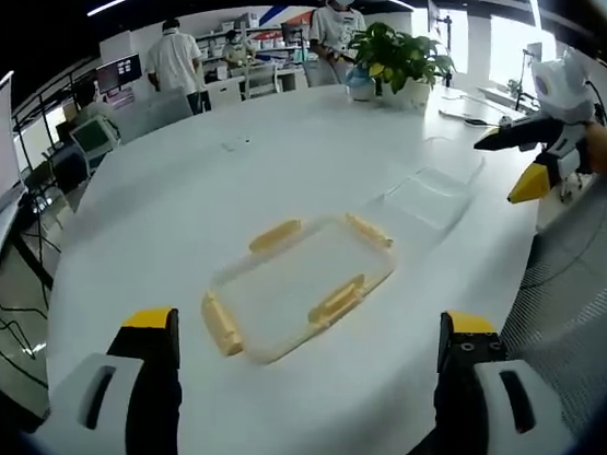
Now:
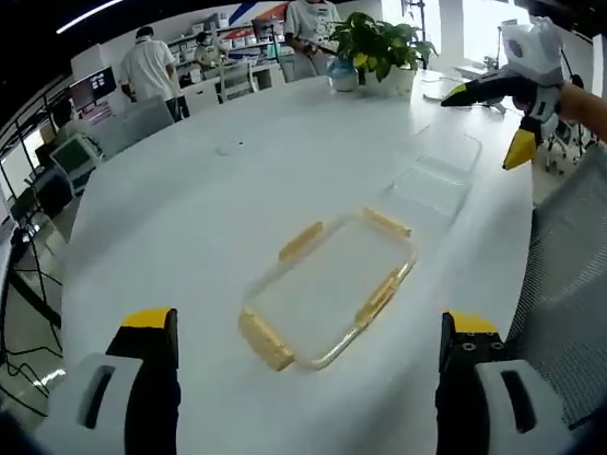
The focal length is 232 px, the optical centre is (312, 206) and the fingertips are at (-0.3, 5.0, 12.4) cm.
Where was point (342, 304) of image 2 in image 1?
[304, 303]
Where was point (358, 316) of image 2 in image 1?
[311, 316]
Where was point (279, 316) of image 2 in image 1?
[242, 306]
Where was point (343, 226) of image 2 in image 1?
[324, 229]
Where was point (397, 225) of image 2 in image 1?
[378, 234]
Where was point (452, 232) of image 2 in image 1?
[441, 246]
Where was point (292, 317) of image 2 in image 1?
[252, 308]
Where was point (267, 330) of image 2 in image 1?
[222, 315]
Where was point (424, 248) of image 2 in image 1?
[406, 260]
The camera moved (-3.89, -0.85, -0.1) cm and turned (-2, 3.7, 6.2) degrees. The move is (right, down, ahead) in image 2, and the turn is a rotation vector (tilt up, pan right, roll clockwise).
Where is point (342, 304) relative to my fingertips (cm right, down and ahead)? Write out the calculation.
Match in image 1: (304, 303)
Lens distortion: small
Without the rotation = (304, 303) rotated by (2, -3.7, -6.2) degrees = (299, 295)
Shift in x = 299 − 342 = -43 px
Pixels from centre = 299 − 312 = -13 px
Depth = (focal length × move right − pixels from centre × move ahead) / shift = (232 × (-3.89) − (-13) × (-0.1)) / (-43) = (-902.48 − 1.3) / (-43) = -903.78 / (-43) = 21.0 cm
Right of the camera ≈ 3.0 cm
Down from the camera ≈ 9.6 cm
Offset = (right, down, depth) − fingertips = (3.0, 9.6, 21.0) − (-0.3, 5.0, 12.4) = (3.3, 4.6, 8.6) cm
If I closed now, would that point be between the fingertips? no
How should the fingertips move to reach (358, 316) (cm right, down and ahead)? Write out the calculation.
Match in image 1: (311, 316)
Lens distortion: small
Without the rotation = (311, 316) rotated by (2, -3.7, -6.2) degrees = (307, 307)
Shift in x = 307 − 358 = -51 px
Pixels from centre = 307 − 312 = -5 px
Depth = (focal length × move right − pixels from centre × move ahead) / shift = (232 × (-3.89) − (-5) × (-0.1)) / (-51) = (-902.48 − 0.5) / (-51) = -902.98 / (-51) = 17.7 cm
Right of the camera ≈ 3.9 cm
Down from the camera ≈ 9.3 cm
Offset = (right, down, depth) − fingertips = (3.9, 9.3, 17.7) − (-0.3, 5.0, 12.4) = (4.2, 4.3, 5.3) cm
If I closed now, would that point be between the fingertips? no
